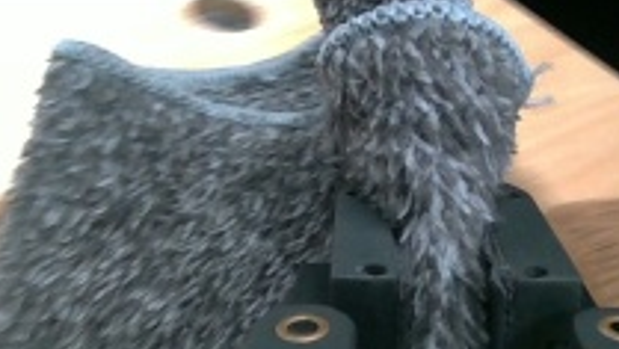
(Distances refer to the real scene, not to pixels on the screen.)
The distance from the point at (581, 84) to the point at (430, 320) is 46.6 cm.
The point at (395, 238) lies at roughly 9.6 cm from the camera.
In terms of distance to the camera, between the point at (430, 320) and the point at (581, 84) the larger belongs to the point at (581, 84).
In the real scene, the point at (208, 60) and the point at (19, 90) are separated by 11.1 cm, point to point.
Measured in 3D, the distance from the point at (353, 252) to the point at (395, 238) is 1.0 cm.
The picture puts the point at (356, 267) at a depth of 8.6 cm.
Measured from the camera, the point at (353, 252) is 9.0 cm away.
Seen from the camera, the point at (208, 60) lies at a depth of 43.1 cm.
